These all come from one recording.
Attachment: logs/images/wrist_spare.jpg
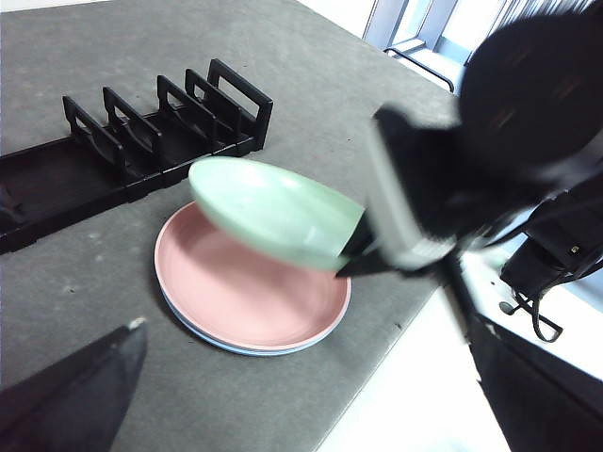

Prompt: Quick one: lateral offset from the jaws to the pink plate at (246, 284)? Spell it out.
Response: Left: sixty-seven millimetres.

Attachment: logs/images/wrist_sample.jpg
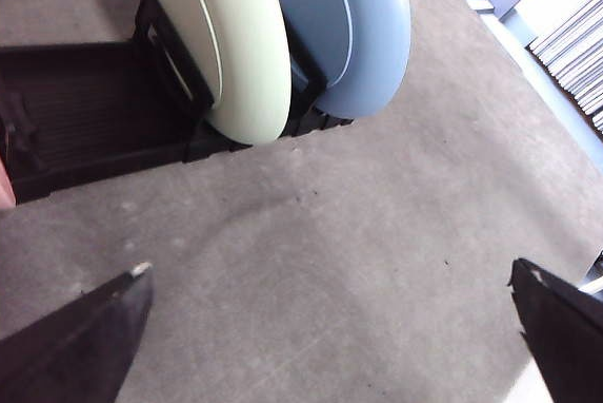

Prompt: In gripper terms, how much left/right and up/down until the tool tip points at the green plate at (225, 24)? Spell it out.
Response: Left: sixty-four millimetres, then up: forty-eight millimetres.

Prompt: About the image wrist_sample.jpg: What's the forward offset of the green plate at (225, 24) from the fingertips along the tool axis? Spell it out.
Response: One hundred eighty-six millimetres.

